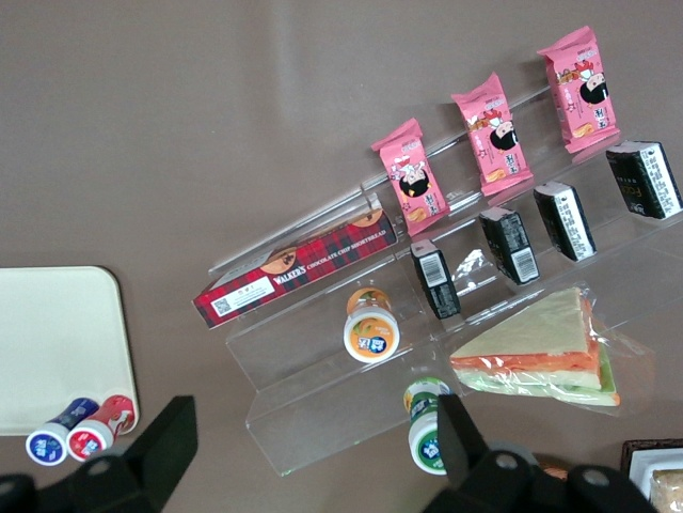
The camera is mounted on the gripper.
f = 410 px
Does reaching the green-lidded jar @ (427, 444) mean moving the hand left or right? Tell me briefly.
Hmm, right.

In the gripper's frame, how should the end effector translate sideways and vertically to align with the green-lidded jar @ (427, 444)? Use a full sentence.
Move the gripper 8.0 cm to the right and 13.7 cm down.

